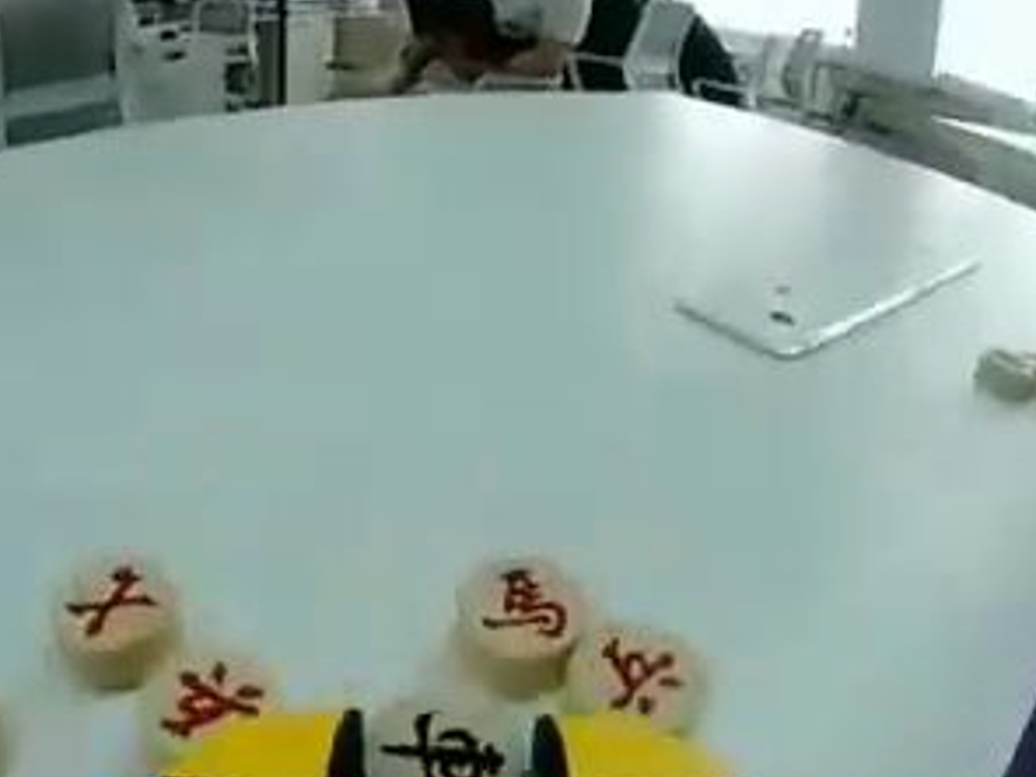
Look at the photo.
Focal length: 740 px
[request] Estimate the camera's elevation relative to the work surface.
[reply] around 11.6 centimeters
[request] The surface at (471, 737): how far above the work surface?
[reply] around 1.6 centimeters
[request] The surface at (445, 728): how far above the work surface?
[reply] around 1.6 centimeters
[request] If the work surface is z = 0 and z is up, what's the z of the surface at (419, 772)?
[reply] around 1.5 centimeters
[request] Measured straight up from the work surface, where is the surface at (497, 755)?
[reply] around 1.6 centimeters
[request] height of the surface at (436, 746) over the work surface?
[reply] around 1.6 centimeters
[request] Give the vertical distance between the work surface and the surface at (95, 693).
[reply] around 0.0 centimeters
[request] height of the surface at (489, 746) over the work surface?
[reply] around 1.6 centimeters
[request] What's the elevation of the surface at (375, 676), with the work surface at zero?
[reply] around 0.0 centimeters
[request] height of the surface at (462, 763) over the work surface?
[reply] around 1.5 centimeters
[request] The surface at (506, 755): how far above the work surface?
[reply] around 1.6 centimeters
